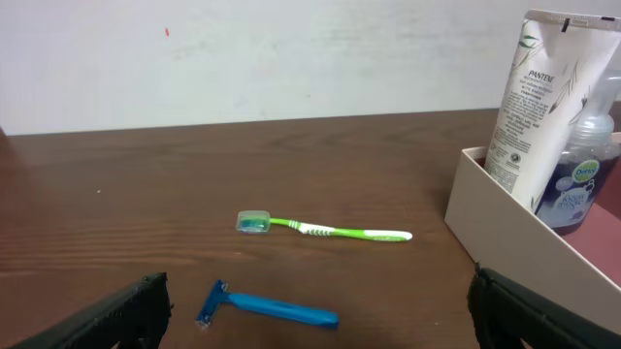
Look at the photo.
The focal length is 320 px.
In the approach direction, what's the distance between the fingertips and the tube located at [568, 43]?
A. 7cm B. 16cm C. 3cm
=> B.
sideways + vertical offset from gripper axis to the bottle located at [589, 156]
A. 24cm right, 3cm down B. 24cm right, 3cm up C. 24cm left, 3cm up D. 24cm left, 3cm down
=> A.
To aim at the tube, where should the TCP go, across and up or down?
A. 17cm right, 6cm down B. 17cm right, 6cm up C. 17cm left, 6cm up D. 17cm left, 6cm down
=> B.
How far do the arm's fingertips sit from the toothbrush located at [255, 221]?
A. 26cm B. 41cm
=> A.
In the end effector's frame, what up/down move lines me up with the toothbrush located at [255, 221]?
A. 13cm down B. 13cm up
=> A.
